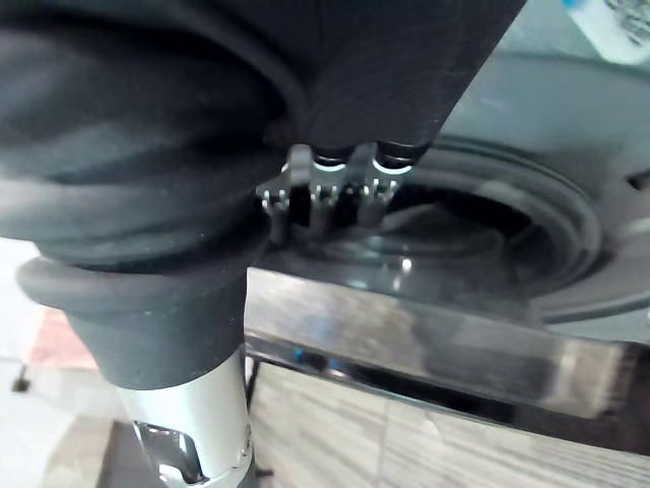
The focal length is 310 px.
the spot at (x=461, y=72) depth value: 7.0cm
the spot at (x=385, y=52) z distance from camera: 6.2cm
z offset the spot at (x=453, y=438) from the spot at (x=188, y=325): 55.5cm
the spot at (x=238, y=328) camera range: 7.6cm
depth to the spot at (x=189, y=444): 7.8cm
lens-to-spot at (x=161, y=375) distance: 6.7cm
